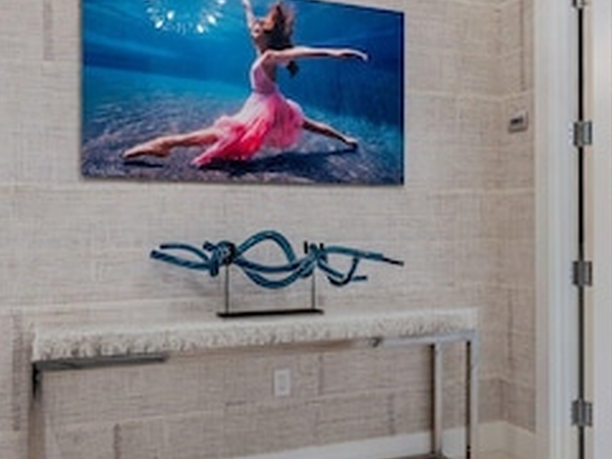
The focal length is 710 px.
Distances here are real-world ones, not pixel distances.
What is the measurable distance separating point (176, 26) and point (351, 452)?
1963 mm

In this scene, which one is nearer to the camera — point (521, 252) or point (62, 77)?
point (62, 77)

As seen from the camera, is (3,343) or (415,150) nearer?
(3,343)

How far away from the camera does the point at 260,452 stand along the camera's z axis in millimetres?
2971

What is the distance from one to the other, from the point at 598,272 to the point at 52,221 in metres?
2.30

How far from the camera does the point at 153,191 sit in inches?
110

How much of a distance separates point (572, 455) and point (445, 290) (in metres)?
0.92

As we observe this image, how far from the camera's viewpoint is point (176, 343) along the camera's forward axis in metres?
2.51

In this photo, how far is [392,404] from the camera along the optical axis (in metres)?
3.22

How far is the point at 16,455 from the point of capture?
2636mm

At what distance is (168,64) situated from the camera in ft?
9.17

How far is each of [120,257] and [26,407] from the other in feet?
2.08

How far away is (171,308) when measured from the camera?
9.23 ft

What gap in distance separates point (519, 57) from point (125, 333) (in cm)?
218

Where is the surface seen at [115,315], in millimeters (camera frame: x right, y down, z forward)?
(-724, 329, 2729)

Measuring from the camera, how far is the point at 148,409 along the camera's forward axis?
110 inches

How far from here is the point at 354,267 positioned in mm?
3070

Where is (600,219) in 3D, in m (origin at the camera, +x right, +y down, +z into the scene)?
(1.31, -0.05, 3.10)

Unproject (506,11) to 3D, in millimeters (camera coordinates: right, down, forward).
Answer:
(980, -1063, 3383)

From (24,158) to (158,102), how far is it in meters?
0.54

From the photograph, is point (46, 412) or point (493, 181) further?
point (493, 181)
